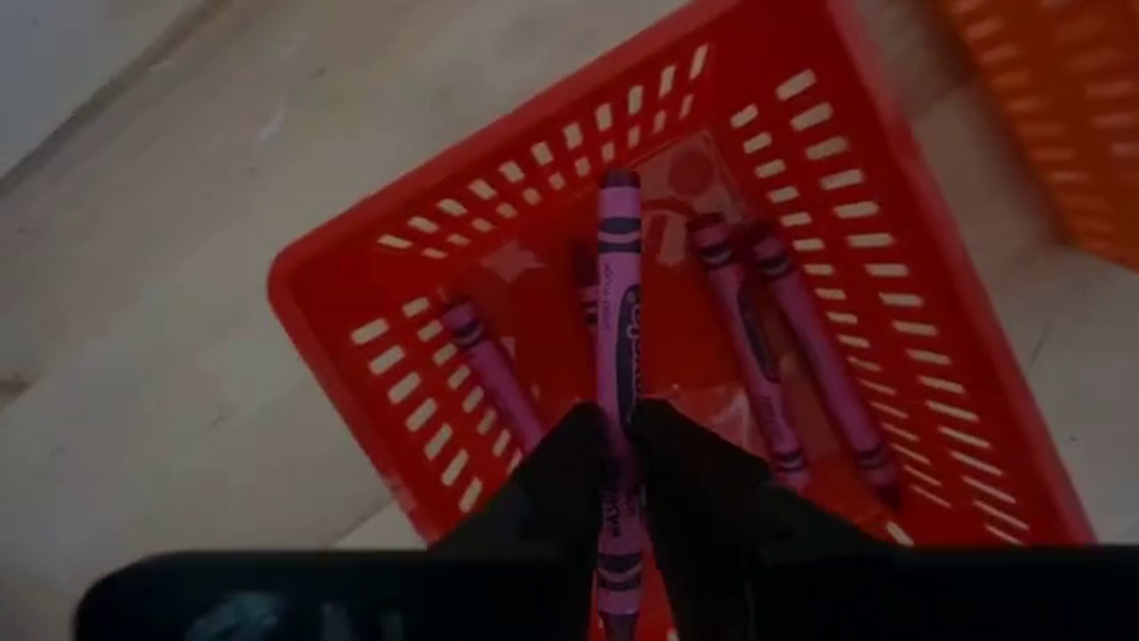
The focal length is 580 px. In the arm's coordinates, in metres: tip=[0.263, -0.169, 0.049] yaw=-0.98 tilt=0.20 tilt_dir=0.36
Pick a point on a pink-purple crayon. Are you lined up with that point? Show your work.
Pink-purple crayon: pixel (616, 285)
Going straight down, the gripper lands at: (601, 362)
Error right in the picture: about -0.003 m
Error up in the picture: about 0.027 m
Picture right, in the arm's axes = (cos(yaw), sin(yaw)) = (cos(-0.98), sin(-0.98)) = (0.557, -0.830)
Picture up, in the arm's axes = (-sin(yaw), cos(yaw)) = (0.830, 0.557)
Move = error right * picture right + error up * picture up = -0.003 * (0.557, -0.830) + 0.027 * (0.830, 0.557) = (0.021, 0.018) m
Goal = tip + move = (0.263, -0.169) + (0.021, 0.018) = (0.284, -0.151) m
Length of the move = sqrt(0.021^2 + 0.018^2) = 0.028 m
Lined up (within 0.02 m)? 0.028 >= 0.02, so no
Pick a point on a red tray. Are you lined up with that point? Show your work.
Red tray: pixel (410, 267)
Going straight down, the gripper lands at: (601, 362)
Error right in the picture: about -0.048 m
Error up in the picture: about 0.027 m
Picture right, in the arm's axes = (cos(yaw), sin(yaw)) = (cos(-0.98), sin(-0.98)) = (0.557, -0.830)
Picture up, in the arm's axes = (-sin(yaw), cos(yaw)) = (0.830, 0.557)
Move = error right * picture right + error up * picture up = -0.048 * (0.557, -0.830) + 0.027 * (0.830, 0.557) = (-0.004, 0.055) m
Goal = tip + move = (0.263, -0.169) + (-0.004, 0.055) = (0.259, -0.114) m
Length of the move = sqrt((-0.004)^2 + 0.055^2) = 0.055 m
Lined up (within 0.02 m)? 0.055 >= 0.02, so no
